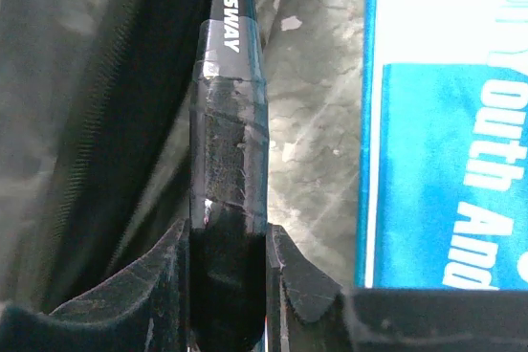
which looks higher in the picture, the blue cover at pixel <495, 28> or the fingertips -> The blue cover at pixel <495, 28> is higher in the picture.
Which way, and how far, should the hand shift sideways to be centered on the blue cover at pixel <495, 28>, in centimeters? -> Close to 9 cm to the right.
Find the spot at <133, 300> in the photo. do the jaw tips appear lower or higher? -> The jaw tips are higher in the photo.
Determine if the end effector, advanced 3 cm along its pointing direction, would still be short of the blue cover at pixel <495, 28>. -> Yes
